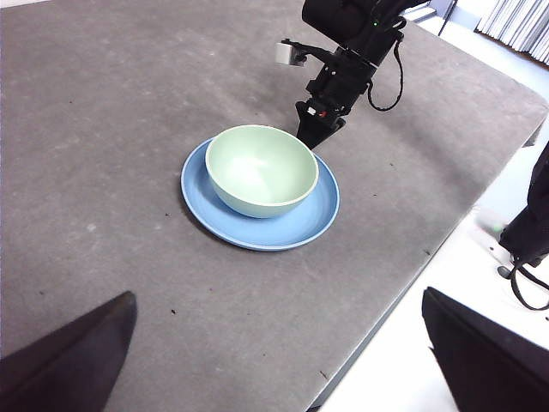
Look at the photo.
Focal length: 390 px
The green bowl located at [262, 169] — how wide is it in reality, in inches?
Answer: About 5.2 inches.
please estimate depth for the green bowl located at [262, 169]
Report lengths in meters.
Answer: About 0.521 meters.
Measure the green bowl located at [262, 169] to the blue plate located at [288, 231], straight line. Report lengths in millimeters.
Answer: About 101 millimeters.
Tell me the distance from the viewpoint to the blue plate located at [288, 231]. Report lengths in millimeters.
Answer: About 470 millimeters.
